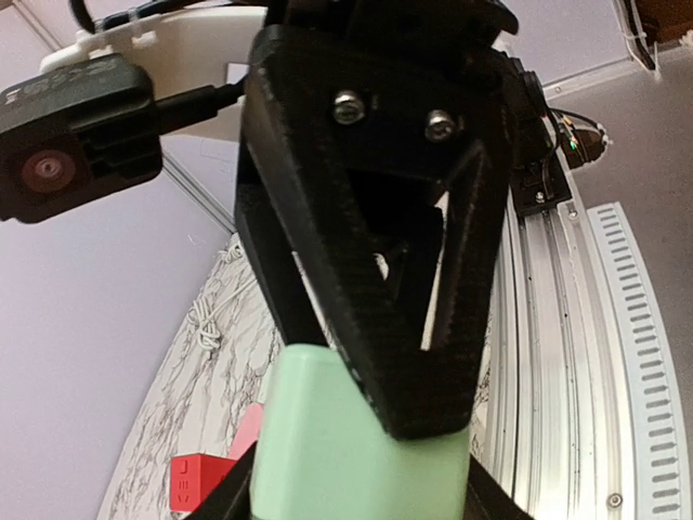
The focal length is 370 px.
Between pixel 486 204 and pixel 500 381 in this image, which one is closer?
pixel 486 204

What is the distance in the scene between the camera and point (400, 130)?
7.5cm

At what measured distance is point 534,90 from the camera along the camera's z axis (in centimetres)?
32.8

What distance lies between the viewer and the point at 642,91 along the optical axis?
0.367 meters

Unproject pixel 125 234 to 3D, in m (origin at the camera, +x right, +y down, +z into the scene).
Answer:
(-0.529, -0.076, 0.734)

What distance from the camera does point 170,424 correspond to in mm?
543

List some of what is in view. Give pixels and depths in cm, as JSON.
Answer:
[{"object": "plug", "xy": [347, 444], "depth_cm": 5.9}]

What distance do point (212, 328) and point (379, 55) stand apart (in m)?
0.673

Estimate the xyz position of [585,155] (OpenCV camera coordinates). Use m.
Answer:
(0.283, -0.136, 0.372)

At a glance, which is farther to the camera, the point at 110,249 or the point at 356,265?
the point at 110,249

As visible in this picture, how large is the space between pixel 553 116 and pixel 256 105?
469mm

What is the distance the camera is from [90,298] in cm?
63.7

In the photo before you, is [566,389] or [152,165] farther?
[566,389]

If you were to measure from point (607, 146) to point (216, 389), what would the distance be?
649 millimetres

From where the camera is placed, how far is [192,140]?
31.36 inches

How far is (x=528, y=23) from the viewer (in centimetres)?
45.5

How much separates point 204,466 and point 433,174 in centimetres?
33.4

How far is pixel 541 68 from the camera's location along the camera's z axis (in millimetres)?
503
